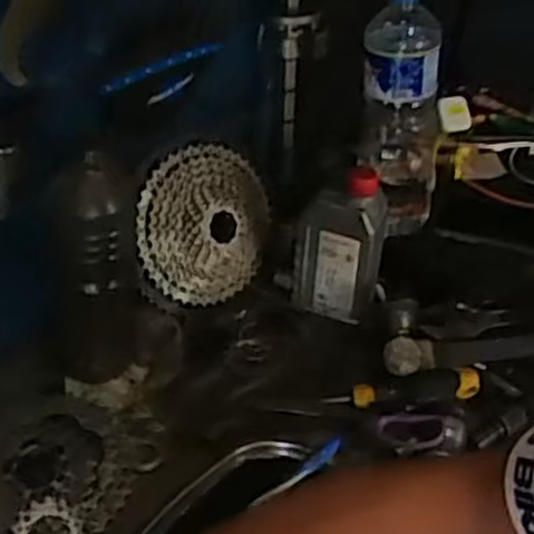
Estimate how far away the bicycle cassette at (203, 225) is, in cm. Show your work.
Edge pixels: (202, 140), (202, 308)
Real span ≈ 17.5 cm
Apparent span = 308 - 140 = 168 px
Focal length ≈ 810 px
Depth = focal length × real span / apparent span = 810 × 17.5 / 168 = 84.4 cm
